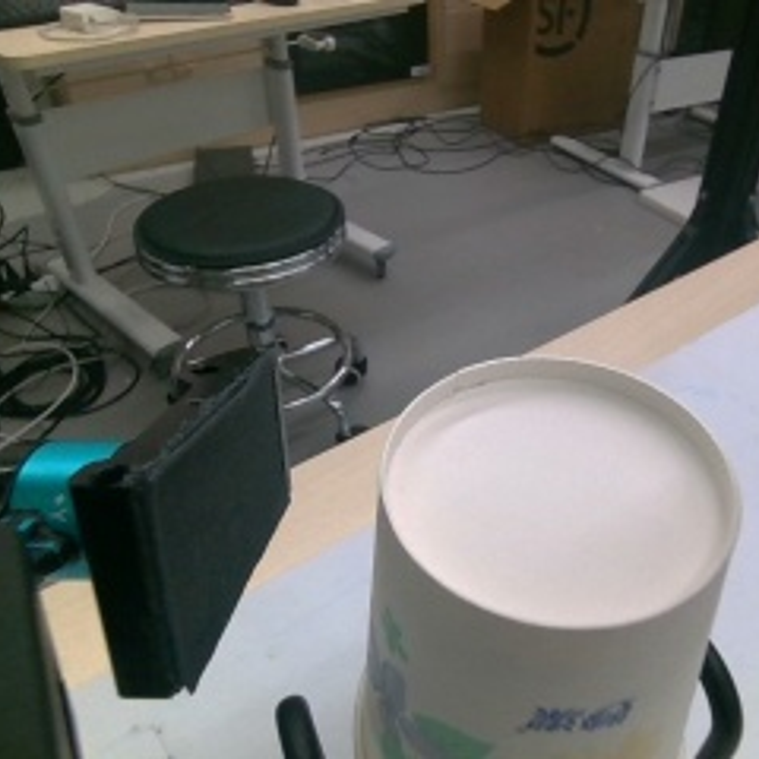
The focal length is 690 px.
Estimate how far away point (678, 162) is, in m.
2.402
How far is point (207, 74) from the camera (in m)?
1.574
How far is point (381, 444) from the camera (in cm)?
38.7
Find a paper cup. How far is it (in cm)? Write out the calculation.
Location: (561, 510)
Edge pixels: (376, 550), (719, 584)
Apparent size = sqrt((719 - 376)^2 + (584 - 550)^2) = 345 px
Physical size: about 4.7 cm
Distance from the camera = focal length * physical size / apparent size = 690 * 4.7 / 345 = 9.4 cm
